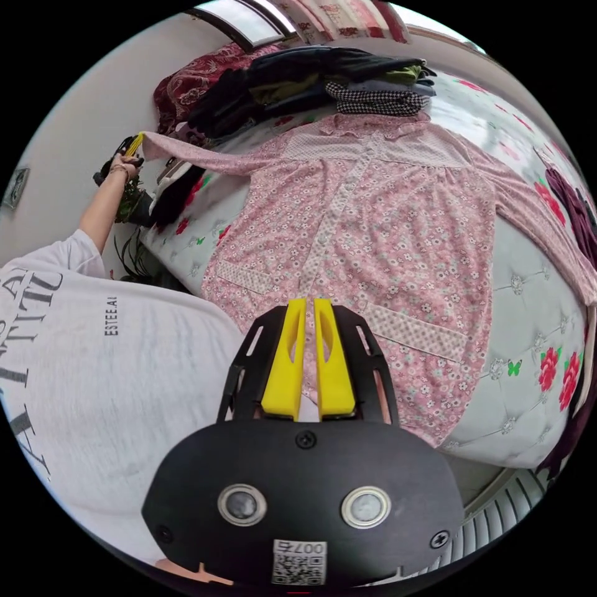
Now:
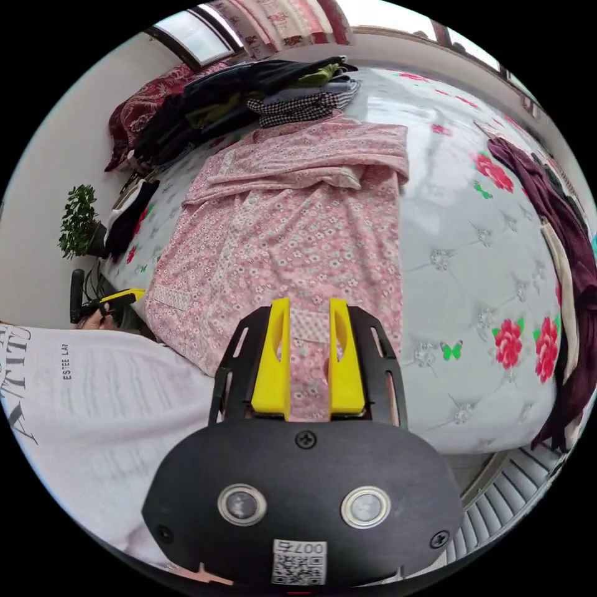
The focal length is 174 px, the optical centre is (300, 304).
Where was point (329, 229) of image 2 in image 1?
[436, 238]
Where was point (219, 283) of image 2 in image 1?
[315, 271]
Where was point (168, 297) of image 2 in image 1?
[238, 276]
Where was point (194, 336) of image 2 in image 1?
hidden
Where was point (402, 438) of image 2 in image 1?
on the gripper
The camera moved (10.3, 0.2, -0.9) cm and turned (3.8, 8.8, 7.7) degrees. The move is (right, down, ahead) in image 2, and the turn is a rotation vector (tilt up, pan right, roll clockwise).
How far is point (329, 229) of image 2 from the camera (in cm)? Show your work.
Same point in image 1: (436, 238)
Lens distortion: too large to triangulate
Depth ≈ 22.8 cm
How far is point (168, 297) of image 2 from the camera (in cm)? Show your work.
Same point in image 1: (238, 276)
Lens distortion: too large to triangulate
Depth ≈ 30.0 cm
